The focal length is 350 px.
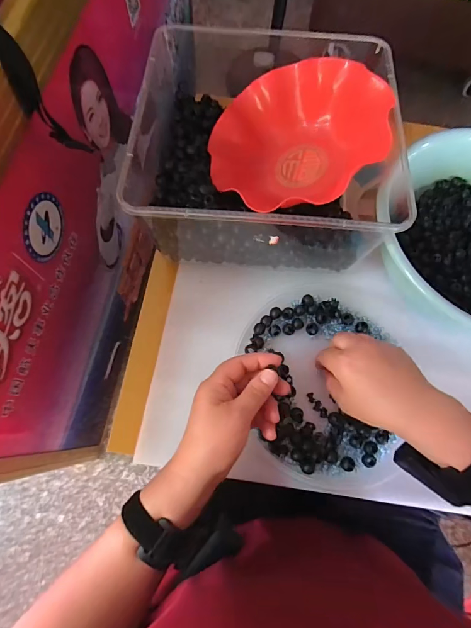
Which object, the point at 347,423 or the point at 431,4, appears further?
the point at 431,4

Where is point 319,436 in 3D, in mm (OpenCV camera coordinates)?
(97, 142, 407)

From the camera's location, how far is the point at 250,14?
1.510 m

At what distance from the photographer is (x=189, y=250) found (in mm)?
436

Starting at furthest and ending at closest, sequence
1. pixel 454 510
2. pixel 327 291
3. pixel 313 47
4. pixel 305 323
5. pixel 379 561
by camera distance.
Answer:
pixel 313 47 > pixel 327 291 > pixel 305 323 > pixel 454 510 > pixel 379 561

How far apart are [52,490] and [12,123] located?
0.818 meters

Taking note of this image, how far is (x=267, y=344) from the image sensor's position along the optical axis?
17.59 inches

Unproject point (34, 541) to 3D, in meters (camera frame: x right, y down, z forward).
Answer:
(-0.464, 0.525, 0.812)

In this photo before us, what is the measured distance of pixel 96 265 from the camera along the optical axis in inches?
25.36

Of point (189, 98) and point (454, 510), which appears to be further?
point (189, 98)

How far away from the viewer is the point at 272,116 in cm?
51.2

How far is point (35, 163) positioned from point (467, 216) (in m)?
0.579

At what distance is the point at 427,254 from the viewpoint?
48.7cm

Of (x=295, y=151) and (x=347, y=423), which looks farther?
(x=295, y=151)

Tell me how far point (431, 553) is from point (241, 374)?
332mm

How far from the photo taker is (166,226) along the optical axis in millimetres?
419

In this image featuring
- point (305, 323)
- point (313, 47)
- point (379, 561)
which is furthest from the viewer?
point (313, 47)

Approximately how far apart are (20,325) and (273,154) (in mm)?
422

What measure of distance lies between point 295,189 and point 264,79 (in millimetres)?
166

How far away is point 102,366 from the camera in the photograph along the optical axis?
2.503ft

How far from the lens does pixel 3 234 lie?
394mm

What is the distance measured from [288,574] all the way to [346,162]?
47.1 centimetres

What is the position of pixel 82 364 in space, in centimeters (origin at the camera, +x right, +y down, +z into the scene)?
(-29.1, 9.5, 66.9)
